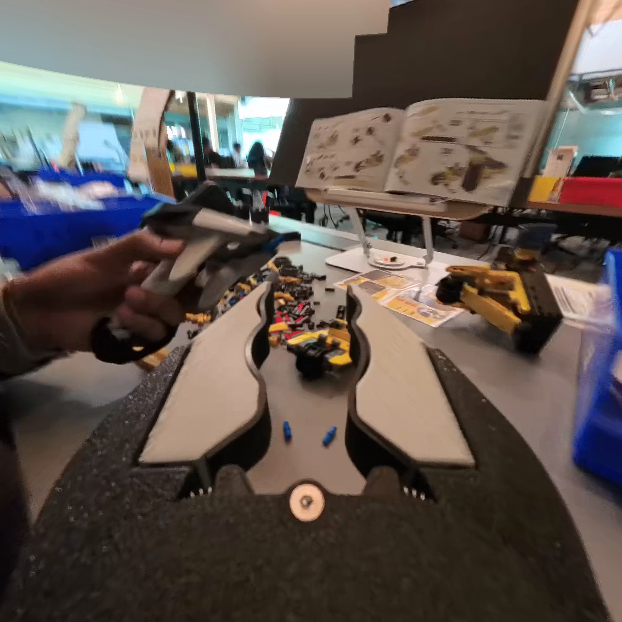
Query: Camera-to-white stand located at (381, 255) range in millimetres?
Result: 619
Query: For this image, is the point at (206, 316) less than 200 mm away from the camera?
Result: No.
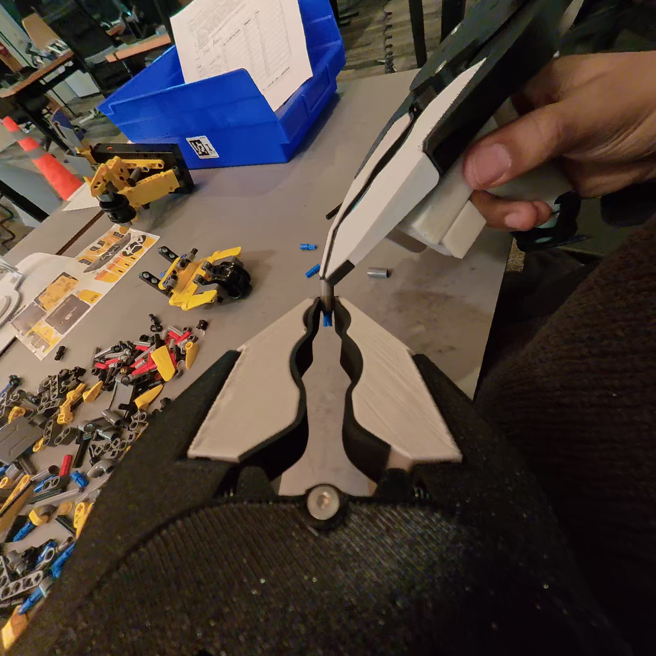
Query: Camera-to-grey table located at (426, 319) range in millimetres?
Result: 195
Query: For this image, is the blue bin located at (220, 106) less than 500 mm away from the camera?
Result: Yes.
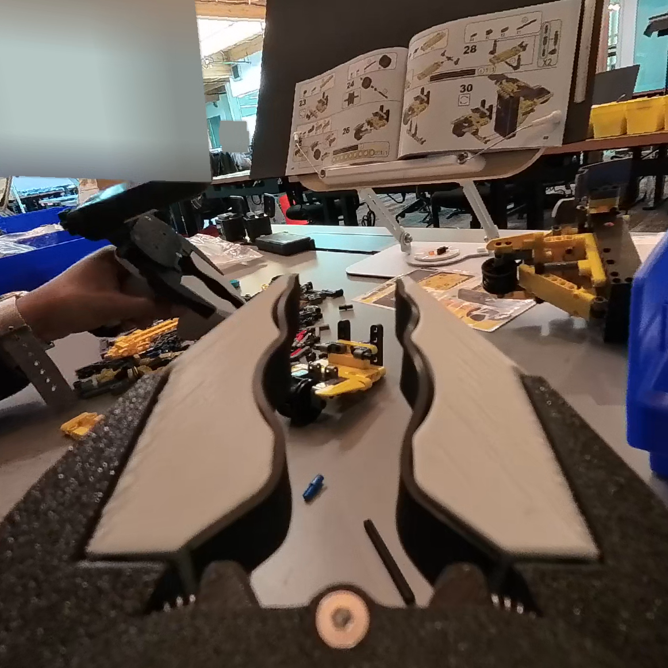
Query: Camera-to-instruction booklet located at (428, 95) range in millimetres?
Result: 471
Query: For this image, is the loose blue pin located at (313, 487) less than 600 mm away from the camera?
Result: Yes.
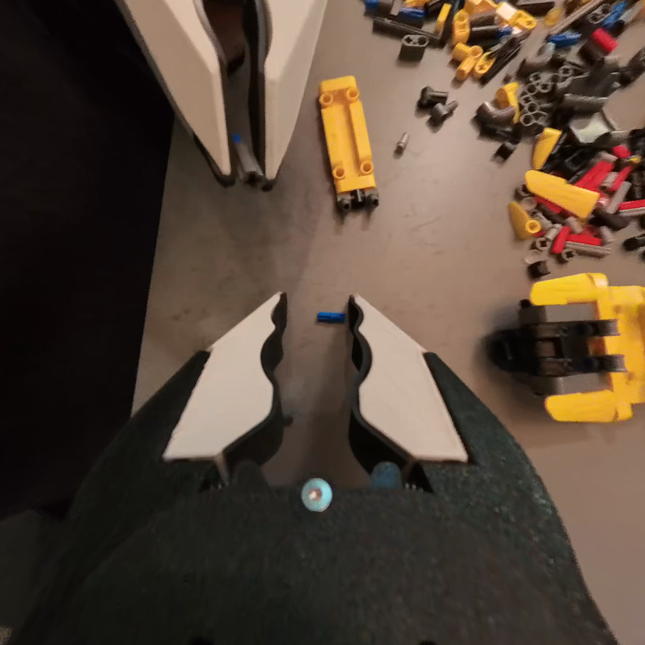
Query: Camera-to-flat yellow panel located at (349, 136) range in millimetres?
Result: 166
Query: For this image, is the part-built yellow model located at (586, 349) less than 100 mm away from the camera?
Result: No.
